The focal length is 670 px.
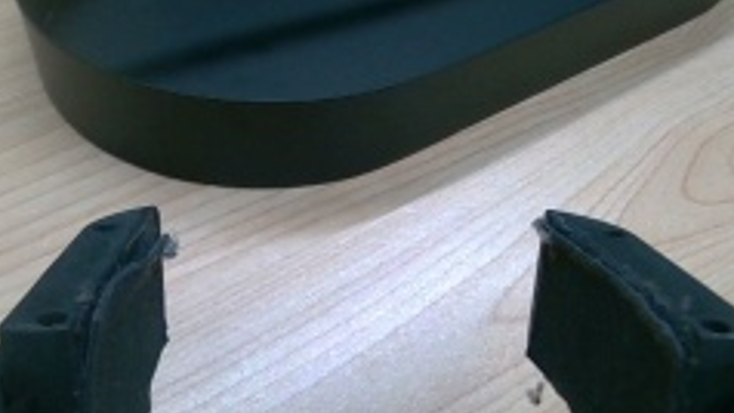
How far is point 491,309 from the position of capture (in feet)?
0.54

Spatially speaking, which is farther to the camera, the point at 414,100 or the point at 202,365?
the point at 414,100

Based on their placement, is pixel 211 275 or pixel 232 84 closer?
pixel 211 275

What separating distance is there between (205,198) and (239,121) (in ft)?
0.09

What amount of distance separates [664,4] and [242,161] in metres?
0.16

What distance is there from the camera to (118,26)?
0.22m

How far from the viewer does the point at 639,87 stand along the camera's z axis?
0.23m

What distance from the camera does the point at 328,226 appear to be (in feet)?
0.58

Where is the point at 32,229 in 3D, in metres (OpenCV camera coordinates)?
(-0.087, 0.006, 0.164)

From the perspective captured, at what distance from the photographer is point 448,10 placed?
25.2 centimetres

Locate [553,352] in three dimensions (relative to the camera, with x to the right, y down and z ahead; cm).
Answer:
(2.7, 2.1, 10.0)

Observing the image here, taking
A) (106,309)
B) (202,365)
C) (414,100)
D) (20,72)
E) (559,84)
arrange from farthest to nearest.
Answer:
(559,84) → (20,72) → (414,100) → (202,365) → (106,309)

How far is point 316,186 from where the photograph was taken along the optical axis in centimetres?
18.7

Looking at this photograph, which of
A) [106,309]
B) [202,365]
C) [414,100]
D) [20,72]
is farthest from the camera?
[20,72]

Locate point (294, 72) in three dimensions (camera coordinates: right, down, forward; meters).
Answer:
(-0.024, -0.043, 0.217)

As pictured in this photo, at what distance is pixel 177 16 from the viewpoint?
0.23 metres

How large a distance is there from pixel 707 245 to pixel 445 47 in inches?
4.02

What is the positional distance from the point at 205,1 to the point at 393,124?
0.10m

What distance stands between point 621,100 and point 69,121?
0.569 feet

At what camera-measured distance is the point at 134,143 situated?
0.18 m

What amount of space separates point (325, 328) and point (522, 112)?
10.2cm

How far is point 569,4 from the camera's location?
0.863ft

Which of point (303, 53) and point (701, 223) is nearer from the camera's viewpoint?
point (701, 223)
